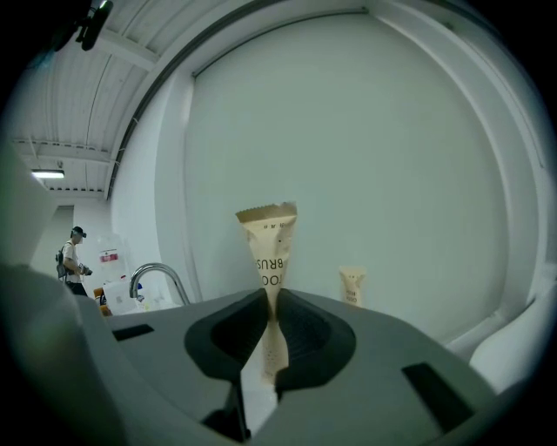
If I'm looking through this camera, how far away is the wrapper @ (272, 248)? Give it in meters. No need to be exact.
Its depth is about 0.10m.
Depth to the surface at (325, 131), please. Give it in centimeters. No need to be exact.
The camera is 35cm from the surface at (325, 131).
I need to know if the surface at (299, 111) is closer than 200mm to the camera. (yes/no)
No
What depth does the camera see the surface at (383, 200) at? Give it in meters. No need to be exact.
Depth: 0.30m.
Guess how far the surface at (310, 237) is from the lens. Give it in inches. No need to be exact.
Somewhere near 15in.
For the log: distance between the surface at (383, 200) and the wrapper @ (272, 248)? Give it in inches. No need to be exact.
Around 15in, point to point.
